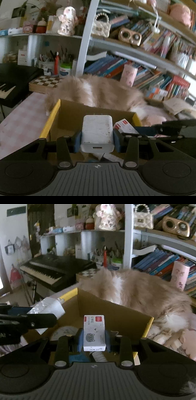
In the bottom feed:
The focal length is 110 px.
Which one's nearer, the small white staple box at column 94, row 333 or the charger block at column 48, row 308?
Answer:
small white staple box
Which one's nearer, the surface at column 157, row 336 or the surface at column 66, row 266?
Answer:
surface at column 157, row 336
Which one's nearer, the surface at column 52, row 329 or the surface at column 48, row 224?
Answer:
surface at column 52, row 329
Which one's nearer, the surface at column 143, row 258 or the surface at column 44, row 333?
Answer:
surface at column 44, row 333
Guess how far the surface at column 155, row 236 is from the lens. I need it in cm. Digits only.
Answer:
51.7
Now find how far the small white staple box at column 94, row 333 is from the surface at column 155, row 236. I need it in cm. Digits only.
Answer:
67.2
